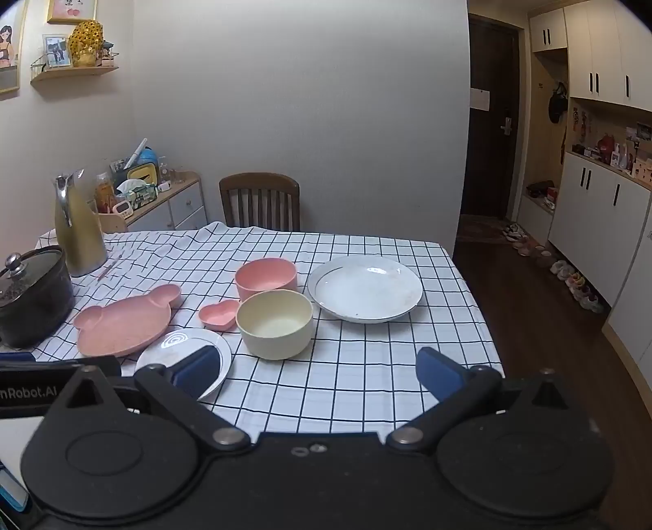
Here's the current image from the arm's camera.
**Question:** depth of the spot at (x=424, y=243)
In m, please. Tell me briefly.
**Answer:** From the viewpoint of this photo, the spot at (x=424, y=243) is 0.738 m away.

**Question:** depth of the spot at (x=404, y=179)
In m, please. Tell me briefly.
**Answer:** From the viewpoint of this photo, the spot at (x=404, y=179) is 1.309 m away.

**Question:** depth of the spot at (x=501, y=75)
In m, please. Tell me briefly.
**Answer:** From the viewpoint of this photo, the spot at (x=501, y=75) is 2.041 m away.

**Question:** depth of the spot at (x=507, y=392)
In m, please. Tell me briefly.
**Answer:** From the viewpoint of this photo, the spot at (x=507, y=392) is 0.074 m away.

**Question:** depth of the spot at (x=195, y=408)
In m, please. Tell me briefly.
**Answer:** From the viewpoint of this photo, the spot at (x=195, y=408) is 0.064 m away.

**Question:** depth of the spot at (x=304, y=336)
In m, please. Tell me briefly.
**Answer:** From the viewpoint of this photo, the spot at (x=304, y=336) is 0.415 m away.

